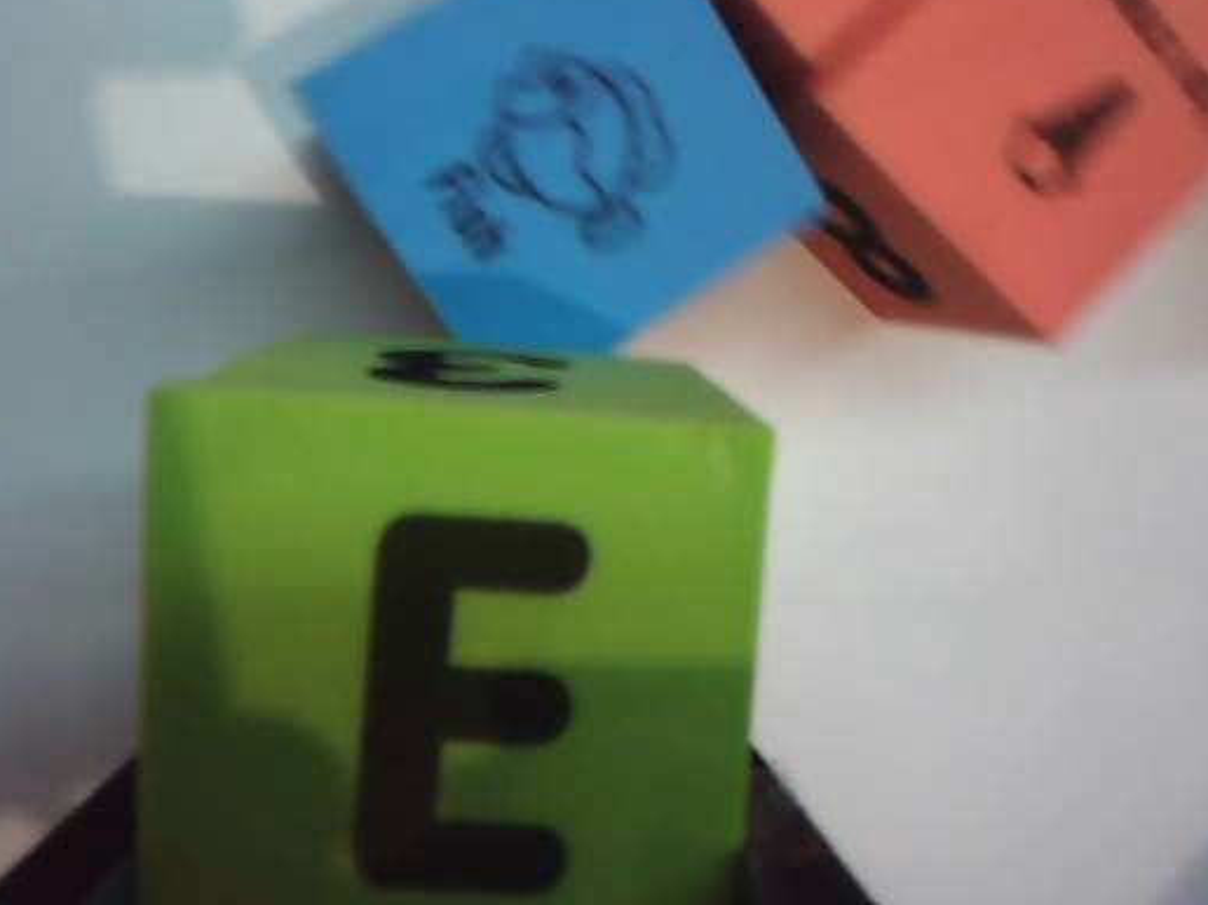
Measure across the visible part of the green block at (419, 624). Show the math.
True span ≈ 4.6 cm
Opposite edges: (144, 618), (758, 632)
Span in pixels = √((758 - 144)² + (632 - 618)²) = 614 px
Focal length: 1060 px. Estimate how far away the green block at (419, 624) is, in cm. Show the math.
Depth = focal length · true span / span in pixels = 1060 · 4.6 / 614 = 7.9 cm
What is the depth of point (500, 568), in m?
0.08
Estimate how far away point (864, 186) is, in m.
0.15
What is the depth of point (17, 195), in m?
0.17
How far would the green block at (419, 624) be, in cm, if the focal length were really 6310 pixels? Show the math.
Depth = focal length · true span / span in pixels = 6310 · 4.6 / 614 = 47.3 cm
